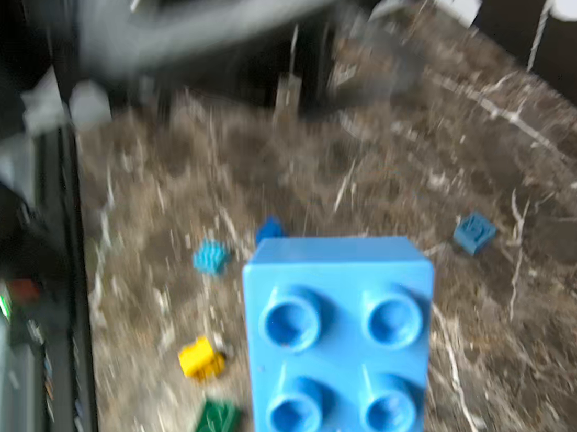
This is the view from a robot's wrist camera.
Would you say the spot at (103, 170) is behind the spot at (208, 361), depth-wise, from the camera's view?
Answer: yes
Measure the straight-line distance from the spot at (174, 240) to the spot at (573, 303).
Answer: 476 mm
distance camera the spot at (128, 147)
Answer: 617 mm
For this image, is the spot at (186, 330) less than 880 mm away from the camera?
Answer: yes
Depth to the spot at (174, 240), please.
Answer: 486 mm
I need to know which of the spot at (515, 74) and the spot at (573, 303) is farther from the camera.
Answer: the spot at (515, 74)
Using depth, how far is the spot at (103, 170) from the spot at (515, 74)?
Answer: 660 mm
